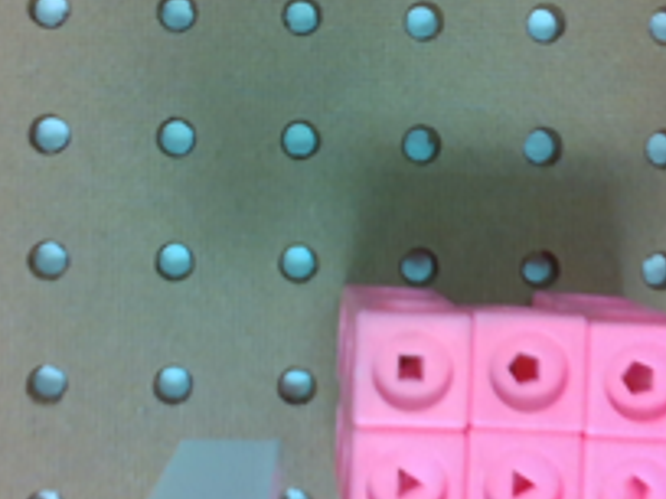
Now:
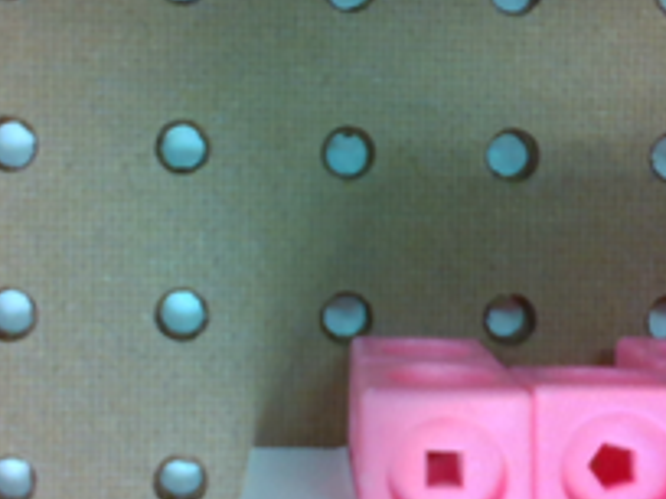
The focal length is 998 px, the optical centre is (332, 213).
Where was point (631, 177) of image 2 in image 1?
[631, 164]
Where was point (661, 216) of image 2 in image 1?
[653, 193]
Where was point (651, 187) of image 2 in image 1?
[646, 171]
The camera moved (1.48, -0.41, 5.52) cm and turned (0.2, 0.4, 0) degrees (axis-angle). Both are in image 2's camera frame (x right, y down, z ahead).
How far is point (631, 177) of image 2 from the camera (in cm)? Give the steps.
In image 1: (631, 164)
Lens distortion: small
With the camera's turn undone = (631, 164) rotated by (-0.2, -0.4, 0) degrees = (623, 168)
Shift in y = 168 - 177 = -9 px, too small to triangulate
Depth by eye ≈ 15.6 cm
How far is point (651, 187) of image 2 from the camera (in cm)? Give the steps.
In image 1: (646, 171)
Lens distortion: small
With the camera's turn undone = (646, 171) rotated by (-0.2, -0.4, 0) degrees = (638, 175)
Shift in x = 638 - 651 = -13 px
Pixels from centre = 638 - 332 = 306 px
Depth = (focal length · move right - pixels from centre · move ahead) / shift = (998 · 1.48 - 306 · 5.52) / (-13) = (1477.04 - 1689.12) / (-13) = -212.08 / (-13) = 16.3 cm
